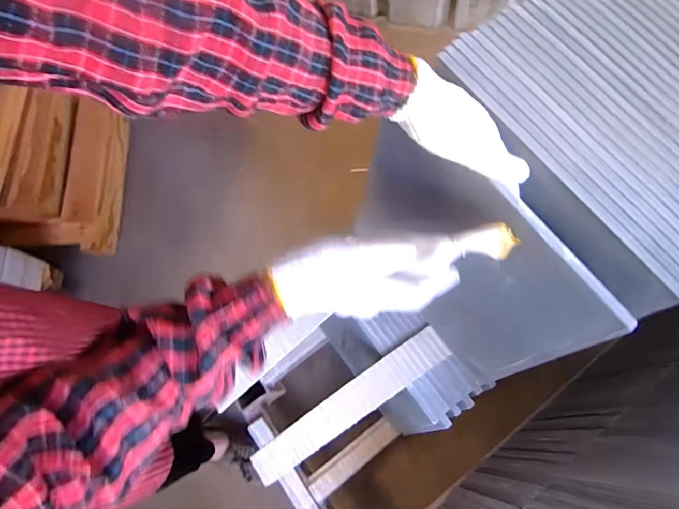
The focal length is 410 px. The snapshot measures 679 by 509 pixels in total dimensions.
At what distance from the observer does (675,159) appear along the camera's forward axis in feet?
1.11

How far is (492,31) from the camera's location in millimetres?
395

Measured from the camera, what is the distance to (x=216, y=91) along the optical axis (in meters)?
0.26

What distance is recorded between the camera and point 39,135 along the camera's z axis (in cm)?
103.6

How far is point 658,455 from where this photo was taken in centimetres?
41.2

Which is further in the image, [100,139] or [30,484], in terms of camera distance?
[100,139]

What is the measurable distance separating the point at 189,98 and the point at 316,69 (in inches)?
3.24

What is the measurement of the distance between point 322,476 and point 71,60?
837mm

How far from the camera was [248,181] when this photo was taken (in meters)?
1.35

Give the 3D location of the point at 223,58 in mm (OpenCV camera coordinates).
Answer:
(-65, -113, 248)

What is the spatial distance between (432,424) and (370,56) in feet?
1.67

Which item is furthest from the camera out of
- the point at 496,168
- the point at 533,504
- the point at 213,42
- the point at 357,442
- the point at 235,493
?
the point at 235,493

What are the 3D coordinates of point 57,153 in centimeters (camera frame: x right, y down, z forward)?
(-68.4, -24.8, 109.9)

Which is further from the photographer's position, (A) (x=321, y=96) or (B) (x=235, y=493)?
(B) (x=235, y=493)

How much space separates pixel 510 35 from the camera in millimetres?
391

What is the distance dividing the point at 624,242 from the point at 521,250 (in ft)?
0.27

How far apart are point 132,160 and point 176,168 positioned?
0.12m

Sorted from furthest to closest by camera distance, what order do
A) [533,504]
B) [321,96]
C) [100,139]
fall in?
1. [100,139]
2. [533,504]
3. [321,96]

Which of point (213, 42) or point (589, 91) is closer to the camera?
point (213, 42)

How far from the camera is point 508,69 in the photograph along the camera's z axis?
383 millimetres

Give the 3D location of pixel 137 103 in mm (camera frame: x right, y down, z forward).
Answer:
(-111, -84, 244)

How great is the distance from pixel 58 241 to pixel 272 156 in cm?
61.6

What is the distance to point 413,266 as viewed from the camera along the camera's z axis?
0.36 m
